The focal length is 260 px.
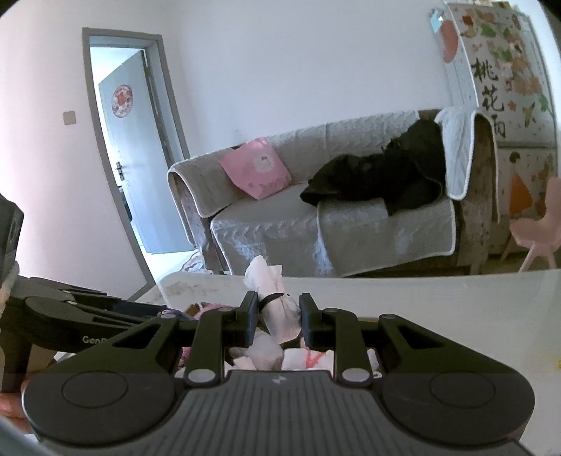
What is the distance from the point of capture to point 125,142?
6.480 feet

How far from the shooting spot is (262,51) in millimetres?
1456

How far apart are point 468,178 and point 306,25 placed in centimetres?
140.9

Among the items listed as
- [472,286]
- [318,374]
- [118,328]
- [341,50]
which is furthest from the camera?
[341,50]

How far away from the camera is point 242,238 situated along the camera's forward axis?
4.190 ft

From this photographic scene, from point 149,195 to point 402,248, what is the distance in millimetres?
2074

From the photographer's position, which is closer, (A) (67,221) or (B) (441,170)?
(B) (441,170)

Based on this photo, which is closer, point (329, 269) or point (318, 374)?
point (318, 374)

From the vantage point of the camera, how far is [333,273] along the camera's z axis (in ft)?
3.72

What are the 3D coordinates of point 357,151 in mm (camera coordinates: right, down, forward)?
(452, -505, 1393)

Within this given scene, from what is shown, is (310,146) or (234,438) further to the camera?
(310,146)

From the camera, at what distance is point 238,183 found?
147.5cm

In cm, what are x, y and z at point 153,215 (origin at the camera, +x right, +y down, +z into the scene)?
(-116.3, -21.2, 221.2)

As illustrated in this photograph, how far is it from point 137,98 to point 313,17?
1549mm

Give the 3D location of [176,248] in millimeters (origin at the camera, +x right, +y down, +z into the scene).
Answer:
(-951, 87, 2283)

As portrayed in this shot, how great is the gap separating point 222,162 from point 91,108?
944 mm

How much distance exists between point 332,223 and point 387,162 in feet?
1.16

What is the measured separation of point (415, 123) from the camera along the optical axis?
999 mm

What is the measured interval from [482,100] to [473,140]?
0.34 metres

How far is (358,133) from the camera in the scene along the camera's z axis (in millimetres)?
1373

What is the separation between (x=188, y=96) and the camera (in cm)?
175.5

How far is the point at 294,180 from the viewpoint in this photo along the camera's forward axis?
5.285 feet

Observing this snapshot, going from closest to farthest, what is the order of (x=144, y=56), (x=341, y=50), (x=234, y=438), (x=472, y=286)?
(x=234, y=438) < (x=472, y=286) < (x=341, y=50) < (x=144, y=56)
